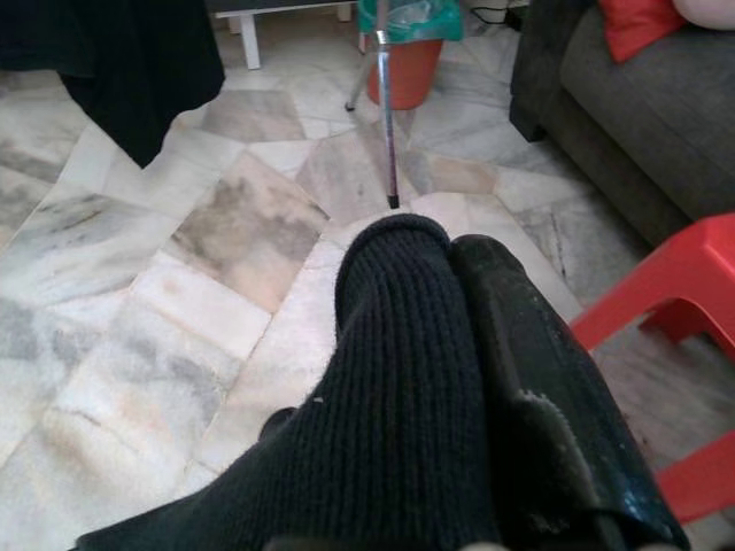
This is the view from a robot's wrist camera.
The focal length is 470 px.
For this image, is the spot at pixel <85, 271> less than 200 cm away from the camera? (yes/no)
Yes

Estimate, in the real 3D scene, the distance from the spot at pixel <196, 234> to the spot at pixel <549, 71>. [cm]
Approximately 87.9 cm

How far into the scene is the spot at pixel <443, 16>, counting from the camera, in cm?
Approximately 109.5 cm

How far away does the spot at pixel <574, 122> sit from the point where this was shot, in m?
Approximately 1.050 m

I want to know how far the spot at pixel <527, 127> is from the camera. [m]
Approximately 1.206 m

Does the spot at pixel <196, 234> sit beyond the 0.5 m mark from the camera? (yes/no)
Yes

